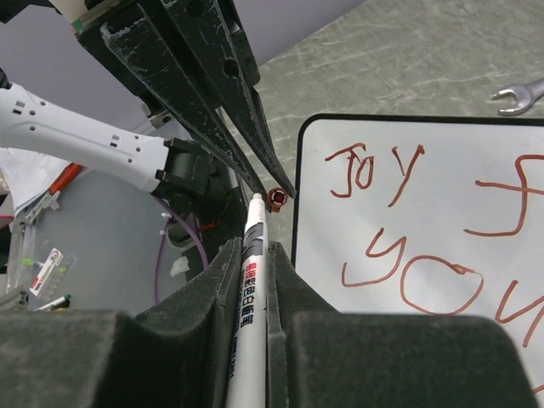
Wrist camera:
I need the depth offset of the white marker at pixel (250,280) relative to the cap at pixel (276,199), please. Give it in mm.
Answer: about -94 millimeters
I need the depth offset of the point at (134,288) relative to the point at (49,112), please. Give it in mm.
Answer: about 201 millimeters
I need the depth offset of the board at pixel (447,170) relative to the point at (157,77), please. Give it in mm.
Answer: about 135 millimeters
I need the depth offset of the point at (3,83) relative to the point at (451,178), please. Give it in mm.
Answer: about 94 millimeters
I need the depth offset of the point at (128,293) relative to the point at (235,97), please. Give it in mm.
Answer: about 437 millimeters
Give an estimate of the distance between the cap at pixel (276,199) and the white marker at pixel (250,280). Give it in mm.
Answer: about 98 millimeters
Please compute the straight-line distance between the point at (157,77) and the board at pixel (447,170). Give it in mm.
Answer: about 243 millimeters
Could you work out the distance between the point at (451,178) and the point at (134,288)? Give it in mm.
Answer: about 523 millimeters
